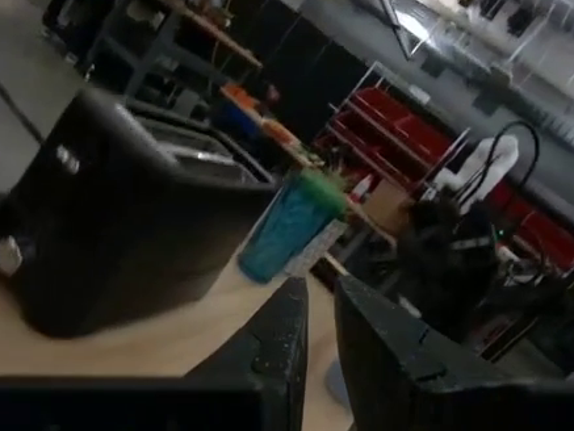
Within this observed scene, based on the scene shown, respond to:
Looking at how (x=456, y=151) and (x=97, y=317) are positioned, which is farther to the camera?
(x=456, y=151)

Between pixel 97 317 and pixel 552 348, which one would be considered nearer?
pixel 97 317

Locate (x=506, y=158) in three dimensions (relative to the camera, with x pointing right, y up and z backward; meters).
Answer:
(1.308, 0.340, -2.538)

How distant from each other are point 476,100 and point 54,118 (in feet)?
12.837

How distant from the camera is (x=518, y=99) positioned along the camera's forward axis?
169.75 inches

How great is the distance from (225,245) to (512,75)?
15.548 feet

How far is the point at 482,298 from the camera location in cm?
67.7

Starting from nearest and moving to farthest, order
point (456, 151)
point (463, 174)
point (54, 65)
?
point (463, 174)
point (54, 65)
point (456, 151)

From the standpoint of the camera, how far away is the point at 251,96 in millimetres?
3664

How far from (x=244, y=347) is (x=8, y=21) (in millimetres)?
4462

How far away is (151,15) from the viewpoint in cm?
375.2

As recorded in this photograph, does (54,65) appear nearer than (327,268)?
No

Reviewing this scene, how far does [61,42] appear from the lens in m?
3.794

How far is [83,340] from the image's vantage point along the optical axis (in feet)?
1.110

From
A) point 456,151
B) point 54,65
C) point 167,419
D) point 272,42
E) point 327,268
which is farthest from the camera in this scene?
point 272,42

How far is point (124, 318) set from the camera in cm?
36.0

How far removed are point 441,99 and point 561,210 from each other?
1697 millimetres

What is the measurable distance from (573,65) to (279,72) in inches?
114.35

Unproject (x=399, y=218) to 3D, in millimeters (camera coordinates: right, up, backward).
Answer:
(747, -23, -2826)

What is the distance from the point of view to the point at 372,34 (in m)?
4.777

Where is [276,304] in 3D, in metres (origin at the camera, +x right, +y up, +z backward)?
(-0.002, -0.018, -0.086)

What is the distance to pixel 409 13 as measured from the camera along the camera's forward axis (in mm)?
4638

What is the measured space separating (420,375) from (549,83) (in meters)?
4.861
